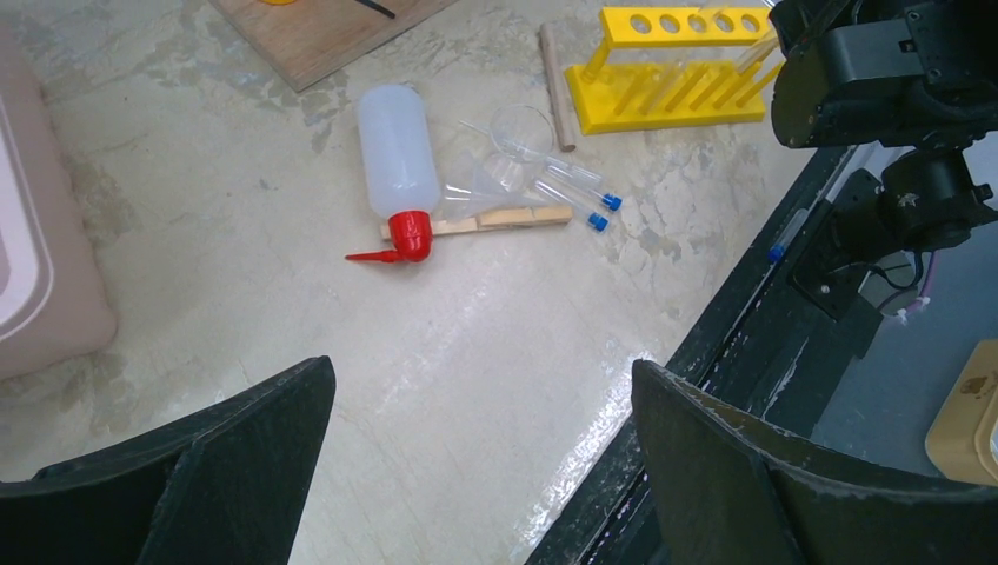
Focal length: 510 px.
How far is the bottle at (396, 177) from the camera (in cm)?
43.5
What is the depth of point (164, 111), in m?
0.429
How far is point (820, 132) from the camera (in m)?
0.298
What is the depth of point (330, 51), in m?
0.469
